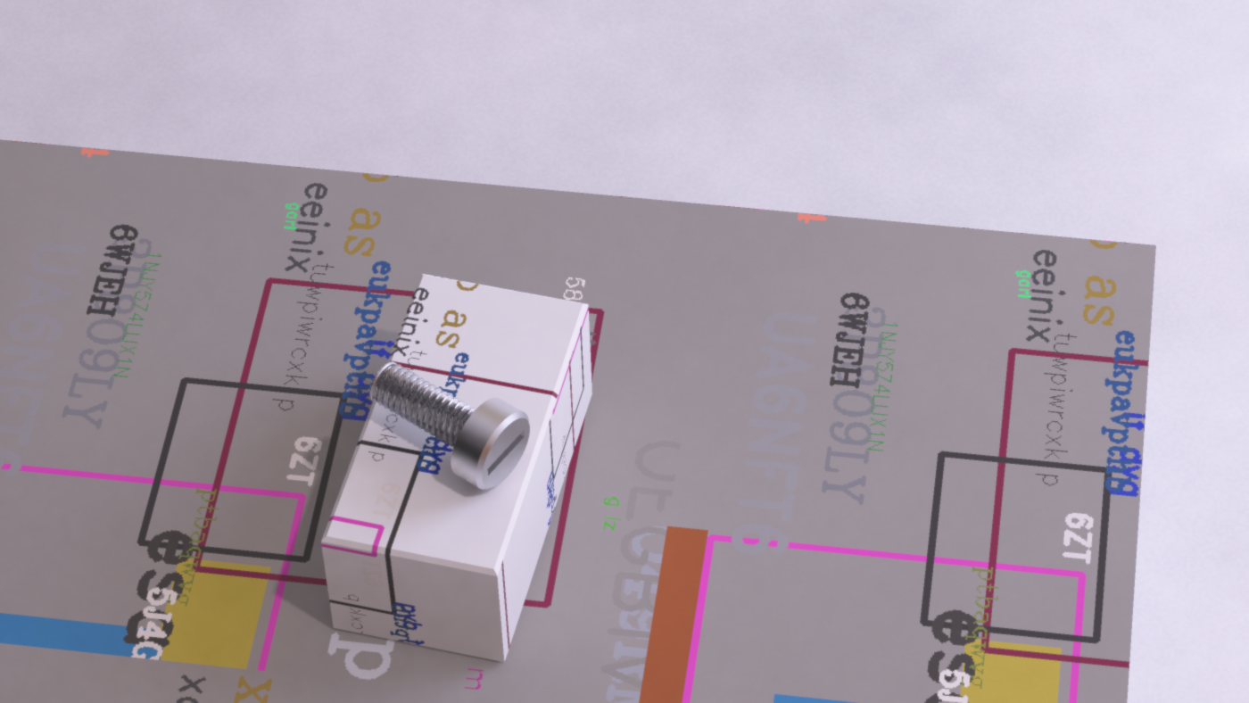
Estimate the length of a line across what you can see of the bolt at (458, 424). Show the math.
True size ≈ 2.9 cm
Edge pixels: (375, 375), (518, 460)
Apparent size = √((518 - 375)² + (460 - 375)²) = 166 px
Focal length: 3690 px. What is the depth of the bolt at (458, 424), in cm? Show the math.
Depth = focal length × true size / apparent size = 3690 × 2.9 / 166 = 64.5 cm
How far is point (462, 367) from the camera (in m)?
0.657
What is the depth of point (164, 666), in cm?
65.2
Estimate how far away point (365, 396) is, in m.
0.689
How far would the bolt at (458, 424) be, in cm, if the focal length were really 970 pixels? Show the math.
Depth = focal length × true size / apparent size = 970 × 2.9 / 166 = 16.9 cm
